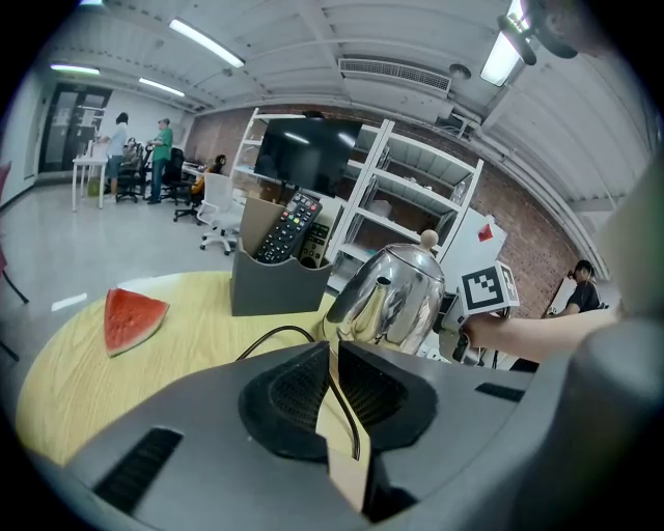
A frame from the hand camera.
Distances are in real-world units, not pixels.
Measured point to point, point [454, 261] and point [436, 312] are 5.1 feet apart.
Of point [206, 240] and point [257, 241], the lower depth value goes to point [257, 241].
In camera coordinates, point [434, 191] has a depth of 5.7 feet.
The distance from point [265, 289] to point [206, 240] is 6.4 feet.
Of point [220, 198] and point [454, 261], the more remote from the camera is point [220, 198].
